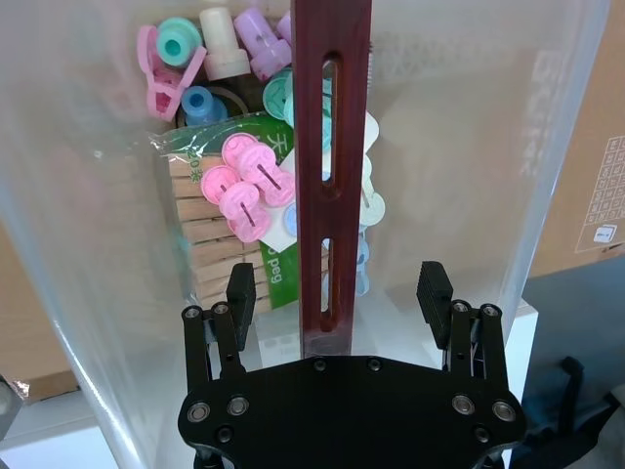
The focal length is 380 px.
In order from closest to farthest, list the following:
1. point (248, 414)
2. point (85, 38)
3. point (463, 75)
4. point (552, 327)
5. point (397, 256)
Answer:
point (248, 414), point (85, 38), point (463, 75), point (397, 256), point (552, 327)

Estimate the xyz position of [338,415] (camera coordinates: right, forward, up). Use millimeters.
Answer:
(8, 107, -51)

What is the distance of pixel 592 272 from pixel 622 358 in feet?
1.475

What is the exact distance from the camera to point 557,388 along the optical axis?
1332 mm

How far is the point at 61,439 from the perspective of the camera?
326 mm

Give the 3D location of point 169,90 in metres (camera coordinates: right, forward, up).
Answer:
(-0.081, 0.219, 0.083)

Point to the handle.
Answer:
(332, 147)

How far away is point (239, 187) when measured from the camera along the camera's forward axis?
0.215 meters

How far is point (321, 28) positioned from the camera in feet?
0.284

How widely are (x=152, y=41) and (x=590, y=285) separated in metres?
1.327

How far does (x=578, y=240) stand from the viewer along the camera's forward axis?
0.389 metres

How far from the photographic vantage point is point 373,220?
0.876ft

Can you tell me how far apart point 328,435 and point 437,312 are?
76mm

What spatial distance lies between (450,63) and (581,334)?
4.267ft

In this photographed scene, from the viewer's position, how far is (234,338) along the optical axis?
14.4 cm

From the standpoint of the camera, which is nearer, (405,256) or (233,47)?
(233,47)

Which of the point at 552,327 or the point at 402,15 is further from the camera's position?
the point at 552,327

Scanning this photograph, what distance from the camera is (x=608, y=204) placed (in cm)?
37.2
